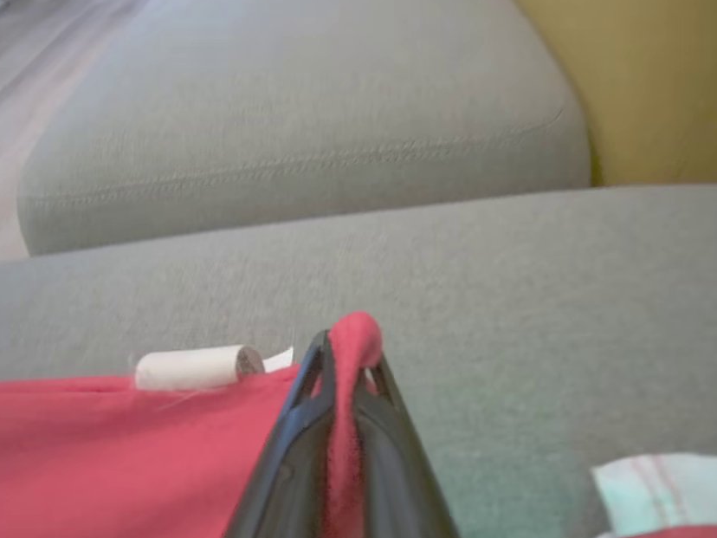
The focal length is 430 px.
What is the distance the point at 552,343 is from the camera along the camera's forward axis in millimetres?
170

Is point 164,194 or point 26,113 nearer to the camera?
point 164,194

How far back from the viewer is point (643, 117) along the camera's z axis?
0.343 meters

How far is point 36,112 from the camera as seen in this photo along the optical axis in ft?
4.434

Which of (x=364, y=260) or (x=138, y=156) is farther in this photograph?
(x=138, y=156)

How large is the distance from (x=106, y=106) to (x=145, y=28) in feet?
0.644

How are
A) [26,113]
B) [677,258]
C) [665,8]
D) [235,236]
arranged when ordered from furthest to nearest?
[26,113], [665,8], [235,236], [677,258]

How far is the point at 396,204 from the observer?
14.24 inches

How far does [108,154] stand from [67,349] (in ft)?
0.813

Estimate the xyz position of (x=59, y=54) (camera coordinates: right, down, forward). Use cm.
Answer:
(-120.0, -86.4, 169.9)

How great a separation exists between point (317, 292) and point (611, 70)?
0.329 metres

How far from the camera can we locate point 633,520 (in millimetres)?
101

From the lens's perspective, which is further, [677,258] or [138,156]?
[138,156]

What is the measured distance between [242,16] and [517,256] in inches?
17.76

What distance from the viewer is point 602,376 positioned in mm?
158

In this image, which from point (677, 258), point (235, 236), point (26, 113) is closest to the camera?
point (677, 258)

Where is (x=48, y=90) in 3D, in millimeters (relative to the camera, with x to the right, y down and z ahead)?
(-1074, -619, 1457)

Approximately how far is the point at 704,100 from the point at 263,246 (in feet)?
1.022

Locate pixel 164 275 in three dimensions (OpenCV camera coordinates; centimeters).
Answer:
(-10.7, 0.3, 23.1)

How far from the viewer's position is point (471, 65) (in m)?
0.388

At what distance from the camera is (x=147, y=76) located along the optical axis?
1.449 feet

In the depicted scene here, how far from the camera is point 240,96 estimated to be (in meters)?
0.390

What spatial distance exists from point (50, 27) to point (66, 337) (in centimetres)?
250.3
